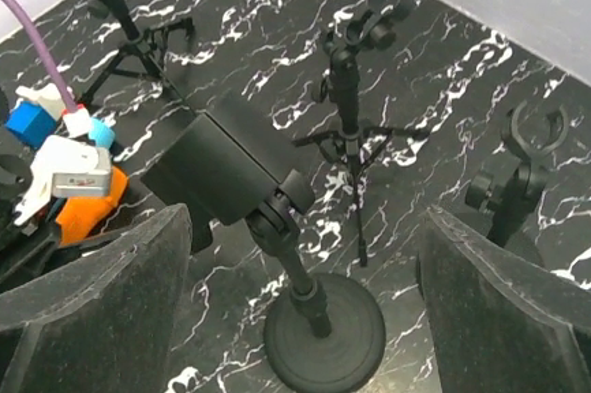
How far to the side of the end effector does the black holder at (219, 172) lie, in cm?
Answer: left: 3.1
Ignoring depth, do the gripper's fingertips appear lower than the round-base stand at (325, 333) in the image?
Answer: no
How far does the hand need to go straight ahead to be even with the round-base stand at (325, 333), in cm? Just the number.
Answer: 9.9
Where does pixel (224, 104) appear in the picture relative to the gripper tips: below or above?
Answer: above
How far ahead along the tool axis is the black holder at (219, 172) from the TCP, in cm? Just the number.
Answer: 3.9
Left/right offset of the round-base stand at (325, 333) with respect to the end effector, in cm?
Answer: right: 1.7
